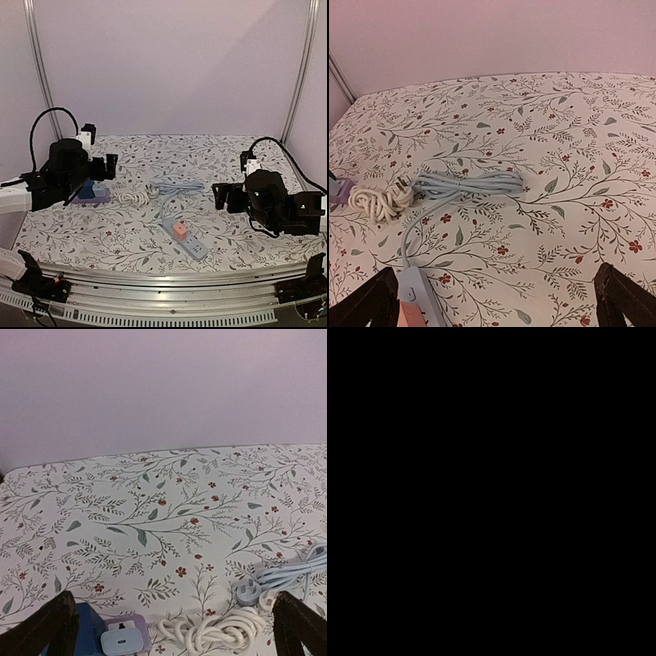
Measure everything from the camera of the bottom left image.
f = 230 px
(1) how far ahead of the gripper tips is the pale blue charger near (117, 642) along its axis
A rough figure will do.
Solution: The pale blue charger near (117, 642) is 0.05 m ahead.
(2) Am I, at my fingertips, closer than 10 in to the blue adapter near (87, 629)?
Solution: Yes.
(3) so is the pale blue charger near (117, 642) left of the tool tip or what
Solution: Yes.
